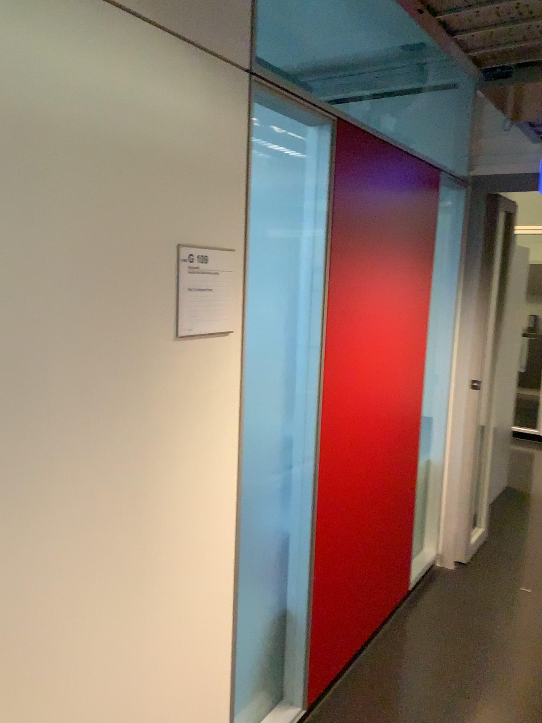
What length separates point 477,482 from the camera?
3707 mm

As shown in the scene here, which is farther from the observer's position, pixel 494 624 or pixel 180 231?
pixel 494 624

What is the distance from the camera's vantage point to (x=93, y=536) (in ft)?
4.07

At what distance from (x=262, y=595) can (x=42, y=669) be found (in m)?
0.89

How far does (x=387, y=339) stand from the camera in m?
2.47

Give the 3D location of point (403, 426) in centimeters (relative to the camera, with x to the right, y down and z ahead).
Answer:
(61, 33, 275)

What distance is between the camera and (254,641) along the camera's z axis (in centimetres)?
185

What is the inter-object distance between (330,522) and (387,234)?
1121 millimetres

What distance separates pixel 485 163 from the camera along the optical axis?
122 inches

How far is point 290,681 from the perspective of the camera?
7.38ft

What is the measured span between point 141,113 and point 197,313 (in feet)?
1.49

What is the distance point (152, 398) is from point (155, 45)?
749 mm

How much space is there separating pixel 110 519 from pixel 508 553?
3.10 meters

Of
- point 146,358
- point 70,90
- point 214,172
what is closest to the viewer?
point 70,90

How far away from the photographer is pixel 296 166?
6.46ft

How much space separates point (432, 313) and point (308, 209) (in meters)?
1.35

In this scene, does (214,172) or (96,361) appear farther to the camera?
(214,172)

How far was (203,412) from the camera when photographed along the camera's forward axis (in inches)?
58.9

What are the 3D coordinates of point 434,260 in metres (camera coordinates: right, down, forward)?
(0.86, -0.49, 3.12)

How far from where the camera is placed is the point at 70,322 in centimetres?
113

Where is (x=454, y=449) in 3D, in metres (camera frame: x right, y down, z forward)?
(1.02, 0.53, 3.32)

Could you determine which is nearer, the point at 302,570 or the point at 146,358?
the point at 146,358

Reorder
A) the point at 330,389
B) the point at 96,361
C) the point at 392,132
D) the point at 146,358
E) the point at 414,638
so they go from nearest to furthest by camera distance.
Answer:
the point at 96,361 → the point at 146,358 → the point at 330,389 → the point at 414,638 → the point at 392,132
